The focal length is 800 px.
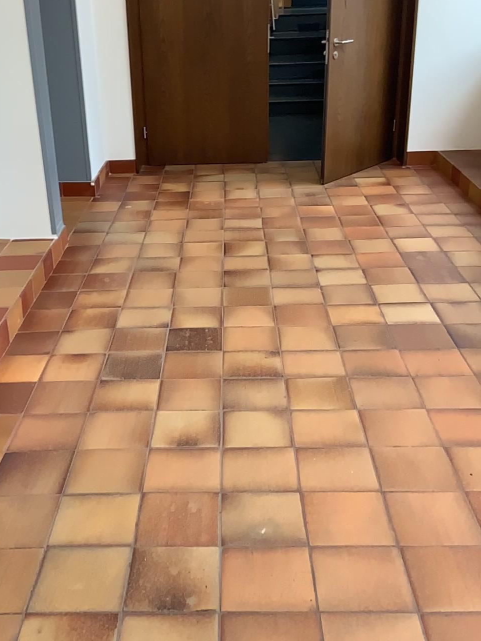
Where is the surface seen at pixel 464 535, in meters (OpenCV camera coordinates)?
(0.64, 0.61, 2.30)

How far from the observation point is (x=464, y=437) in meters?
2.78

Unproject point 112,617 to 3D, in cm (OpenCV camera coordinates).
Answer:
(-32, 75, 201)

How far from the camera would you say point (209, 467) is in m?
2.63

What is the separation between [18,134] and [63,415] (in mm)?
2071

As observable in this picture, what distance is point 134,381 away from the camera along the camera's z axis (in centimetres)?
318

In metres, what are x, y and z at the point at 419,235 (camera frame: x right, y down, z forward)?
(1.07, -0.51, 4.83)

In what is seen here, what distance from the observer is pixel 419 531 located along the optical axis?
232 centimetres

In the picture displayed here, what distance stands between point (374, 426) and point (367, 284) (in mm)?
1387

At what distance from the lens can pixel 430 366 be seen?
129 inches

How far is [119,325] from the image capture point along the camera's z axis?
3672 mm

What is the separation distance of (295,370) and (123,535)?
118cm

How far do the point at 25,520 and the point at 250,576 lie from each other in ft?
2.33

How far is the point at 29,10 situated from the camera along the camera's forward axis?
4.16 meters

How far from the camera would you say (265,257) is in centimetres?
451

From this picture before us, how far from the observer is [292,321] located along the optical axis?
12.1ft
